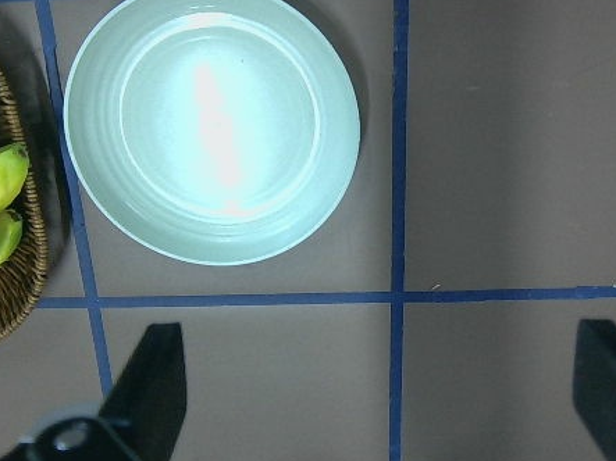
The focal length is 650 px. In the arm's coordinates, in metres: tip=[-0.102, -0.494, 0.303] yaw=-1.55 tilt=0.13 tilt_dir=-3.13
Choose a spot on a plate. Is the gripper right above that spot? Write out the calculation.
Plate: pixel (214, 129)
Where the gripper would land: (359, 86)
Offset right in the picture ≈ -0.100 m
Offset up in the picture ≈ -0.028 m
Picture right, in the arm's axes = (cos(yaw), sin(yaw)) = (cos(-1.55), sin(-1.55)) = (0.021, -1.000)
Picture up, in the arm's axes = (-sin(yaw), cos(yaw)) = (1.000, 0.021)
Move = offset right × picture right + offset up × picture up = -0.100 × (0.021, -1.000) + (-0.028) × (1.000, 0.021) = (-0.030, 0.099) m
New position = tip + move = (-0.102, -0.494) + (-0.030, 0.099) = (-0.132, -0.395) m
Distance to move = √((-0.030)² + 0.099²) = 0.103 m
Lined up (within 0.02 m)? 0.103 ≥ 0.02, so no
